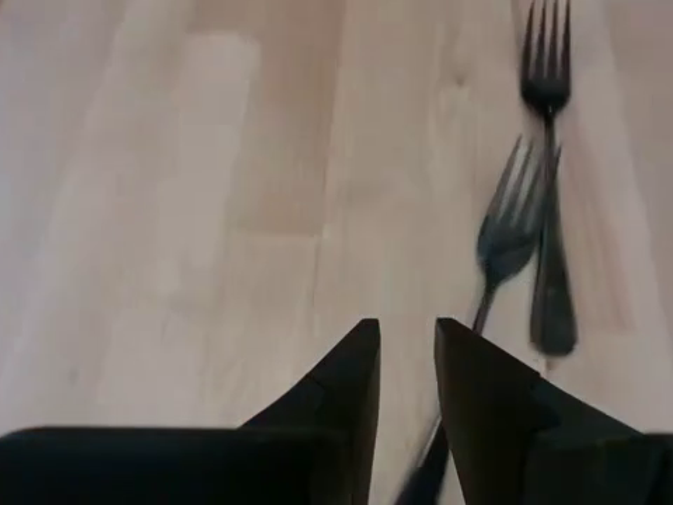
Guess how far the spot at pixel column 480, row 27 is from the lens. It's roughly 24.2 centimeters from the lens.
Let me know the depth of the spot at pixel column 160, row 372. Approximately 19.6 centimeters.
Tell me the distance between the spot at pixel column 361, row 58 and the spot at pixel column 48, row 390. ~21.9 centimeters
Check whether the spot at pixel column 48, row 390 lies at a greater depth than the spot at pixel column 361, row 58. no
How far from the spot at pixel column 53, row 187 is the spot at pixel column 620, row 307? Best guess: 27.7 centimeters.
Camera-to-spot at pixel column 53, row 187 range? The depth is 24.6 centimeters.
